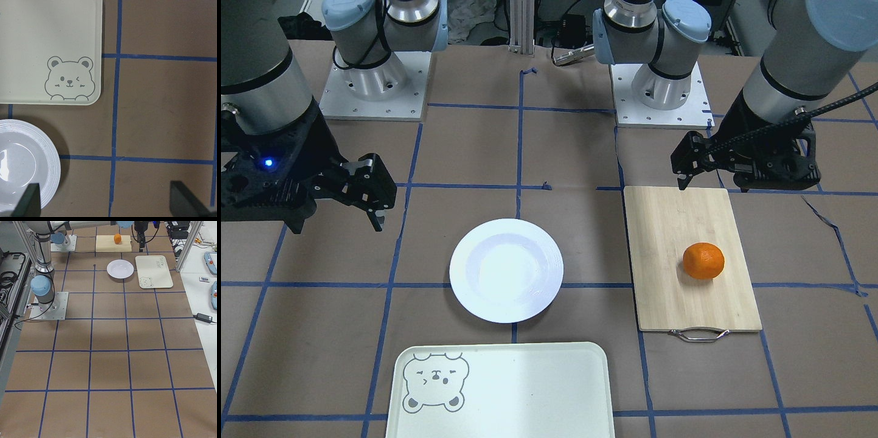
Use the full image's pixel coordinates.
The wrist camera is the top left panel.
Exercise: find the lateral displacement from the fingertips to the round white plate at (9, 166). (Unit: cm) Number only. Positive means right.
-19.6
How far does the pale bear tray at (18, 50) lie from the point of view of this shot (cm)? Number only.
48.6
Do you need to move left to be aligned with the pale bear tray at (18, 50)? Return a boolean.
True
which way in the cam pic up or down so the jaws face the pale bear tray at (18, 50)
up
